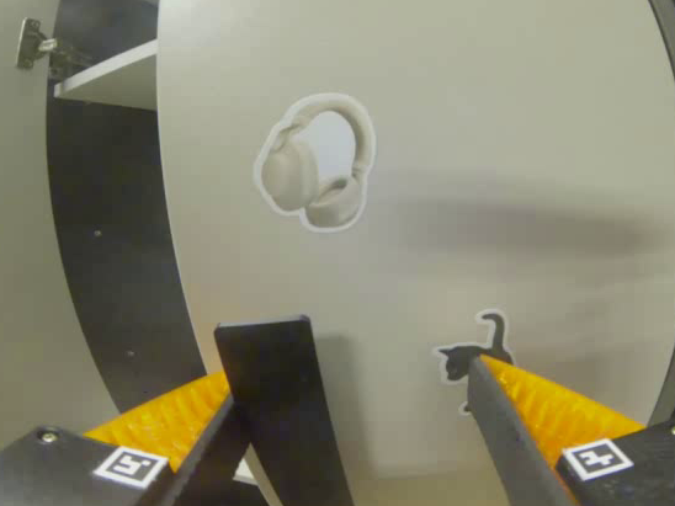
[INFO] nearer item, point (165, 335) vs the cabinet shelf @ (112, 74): the cabinet shelf @ (112, 74)
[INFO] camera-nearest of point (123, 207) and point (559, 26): point (559, 26)
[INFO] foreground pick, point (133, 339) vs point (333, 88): point (333, 88)
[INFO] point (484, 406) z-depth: 5.2 in
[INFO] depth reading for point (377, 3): 5.9 in
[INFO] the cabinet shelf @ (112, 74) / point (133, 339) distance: 12.6 in
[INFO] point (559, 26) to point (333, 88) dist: 4.7 in
